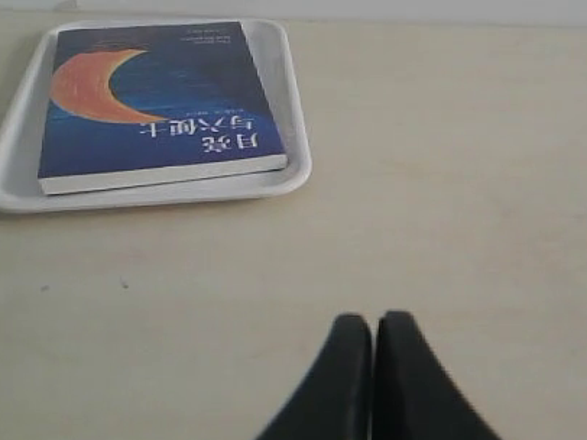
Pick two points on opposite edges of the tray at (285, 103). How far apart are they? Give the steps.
Real size ≈ 19.8 cm
Opposite edges: (5, 120), (299, 102)
Size in pixels = √((299 − 5)² + (120 − 102)²) = 295 px
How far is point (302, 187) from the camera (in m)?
0.46
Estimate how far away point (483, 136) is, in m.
0.53
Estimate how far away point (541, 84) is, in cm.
60.4
